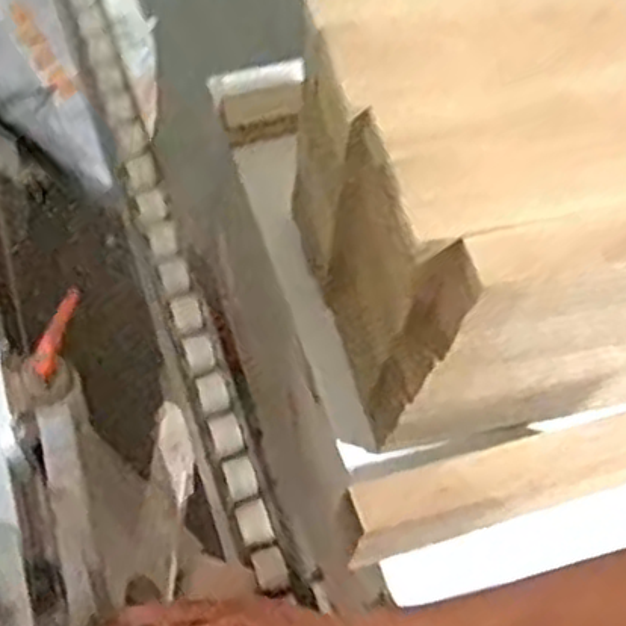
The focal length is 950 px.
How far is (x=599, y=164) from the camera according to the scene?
0.832 meters

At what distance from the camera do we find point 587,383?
3.164 feet

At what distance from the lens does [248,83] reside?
1.166 metres

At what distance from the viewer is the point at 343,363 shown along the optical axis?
40.16 inches

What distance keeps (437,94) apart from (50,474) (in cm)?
54.0

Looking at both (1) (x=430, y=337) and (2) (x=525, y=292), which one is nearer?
(2) (x=525, y=292)

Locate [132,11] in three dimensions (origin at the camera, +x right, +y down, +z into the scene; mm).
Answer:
(-351, -571, 1872)

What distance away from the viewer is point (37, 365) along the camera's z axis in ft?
3.216

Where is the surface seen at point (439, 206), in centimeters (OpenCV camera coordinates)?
(9.6, -8.0, 76.3)

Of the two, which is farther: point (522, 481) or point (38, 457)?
point (38, 457)

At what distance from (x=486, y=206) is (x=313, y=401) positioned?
0.345 m

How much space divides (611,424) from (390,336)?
0.230 metres

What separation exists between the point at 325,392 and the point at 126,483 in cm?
23.3

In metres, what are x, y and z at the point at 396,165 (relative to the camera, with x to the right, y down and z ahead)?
(0.063, -0.113, 0.772)

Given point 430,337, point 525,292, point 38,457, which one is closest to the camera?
point 525,292

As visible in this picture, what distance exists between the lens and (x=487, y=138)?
0.834 meters

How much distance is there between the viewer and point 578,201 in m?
0.800

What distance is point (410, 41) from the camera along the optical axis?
2.829 feet

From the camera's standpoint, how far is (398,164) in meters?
0.773

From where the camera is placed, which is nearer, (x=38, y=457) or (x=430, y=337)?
(x=430, y=337)

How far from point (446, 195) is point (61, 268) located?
1.127 meters

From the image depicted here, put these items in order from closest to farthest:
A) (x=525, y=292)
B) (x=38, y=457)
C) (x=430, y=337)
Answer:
(x=525, y=292), (x=430, y=337), (x=38, y=457)

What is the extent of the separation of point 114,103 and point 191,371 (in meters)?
0.329
